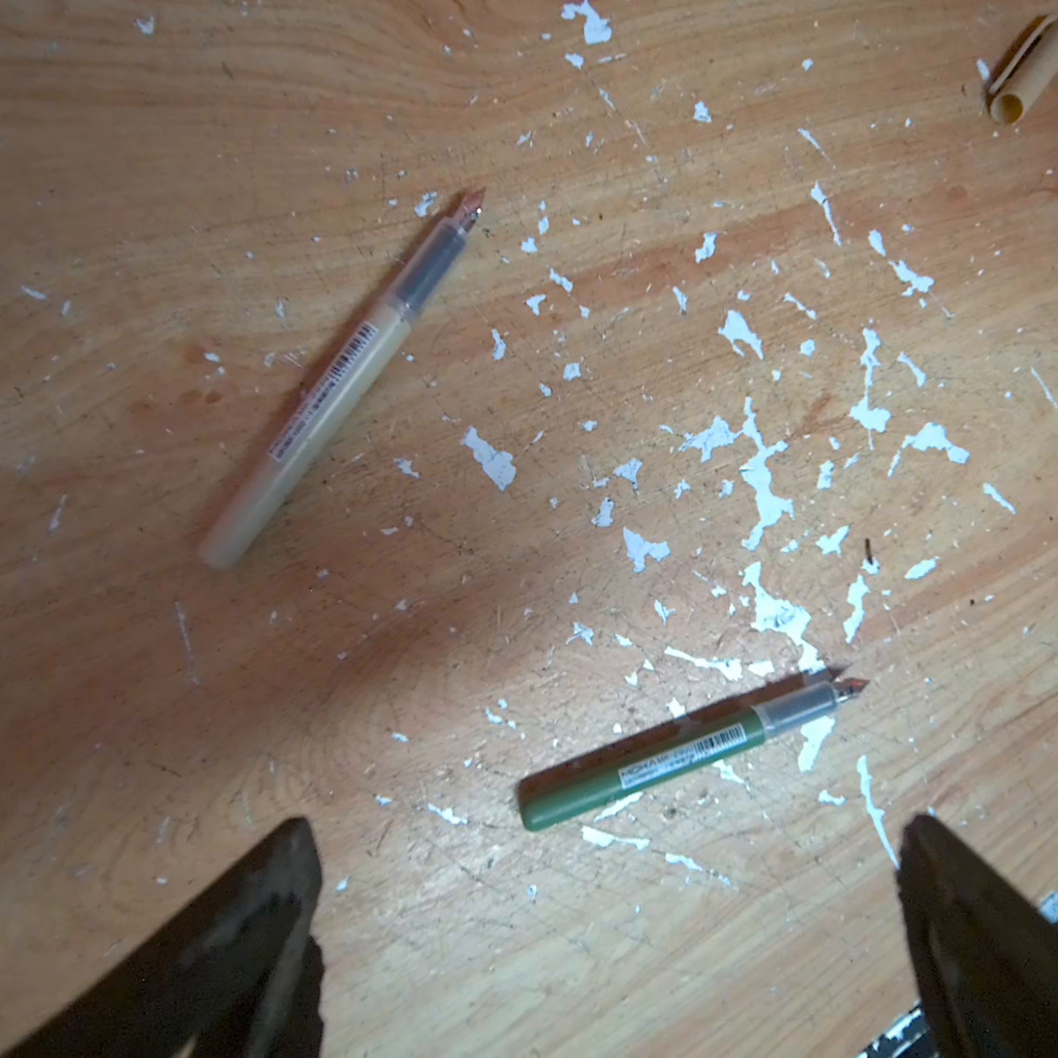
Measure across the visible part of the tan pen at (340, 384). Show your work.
True size ≈ 12.3 cm
Endpoints: (207, 563), (482, 194)
Size in pixels = √((482 − 207)² + (563 − 194)²) = 460 px
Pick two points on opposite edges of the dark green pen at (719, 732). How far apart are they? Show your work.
True size ≈ 12.2 cm
Endpoints: (520, 810), (857, 679)
Size in pixels = √((857 − 520)² + (810 − 679)²) = 362 px
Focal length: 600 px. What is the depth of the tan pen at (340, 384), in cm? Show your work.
Distance = focal length × true size / size in pixels = 600 × 12.3 / 460 = 16.0 cm
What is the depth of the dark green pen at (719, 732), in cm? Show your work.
Distance = focal length × true size / size in pixels = 600 × 12.2 / 362 = 20.2 cm
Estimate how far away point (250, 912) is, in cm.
7.9
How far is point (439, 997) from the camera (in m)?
0.17
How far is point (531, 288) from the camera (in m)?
0.19
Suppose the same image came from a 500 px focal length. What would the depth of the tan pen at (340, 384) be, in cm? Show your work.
Distance = focal length × true size / size in pixels = 500 × 12.3 / 460 = 13.4 cm
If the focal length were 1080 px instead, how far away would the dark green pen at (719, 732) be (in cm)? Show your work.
Distance = focal length × true size / size in pixels = 1080 × 12.2 / 362 = 36.4 cm
